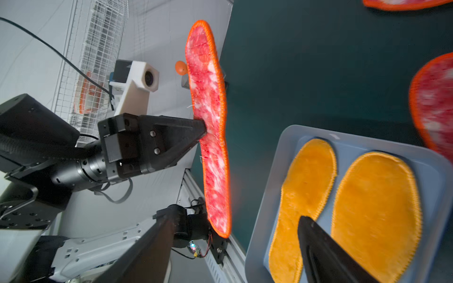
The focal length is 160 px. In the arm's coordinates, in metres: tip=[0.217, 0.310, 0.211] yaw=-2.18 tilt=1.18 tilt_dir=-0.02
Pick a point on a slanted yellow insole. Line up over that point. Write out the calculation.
Slanted yellow insole: at (312, 172)
Going straight down, the gripper lands at: (351, 222)
Error right in the image ≈ -0.035 m
Error up in the image ≈ 0.063 m
Image right, in the arm's axes = (cos(yaw), sin(yaw)) = (cos(-2.18), sin(-2.18)) = (-0.572, -0.820)
Image up, in the arm's axes = (-sin(yaw), cos(yaw)) = (0.820, -0.572)
Move = error right · image right + error up · image up = -0.035 · (-0.572, -0.820) + 0.063 · (0.820, -0.572) = (0.072, -0.007) m
New position = tip + move = (0.217, 0.310) + (0.072, -0.007) = (0.289, 0.303) m
Length of the move = √(0.072² + (-0.007)²) = 0.072 m
Lined up before moving (within 0.02 m)? 0.072 ≥ 0.02, so no
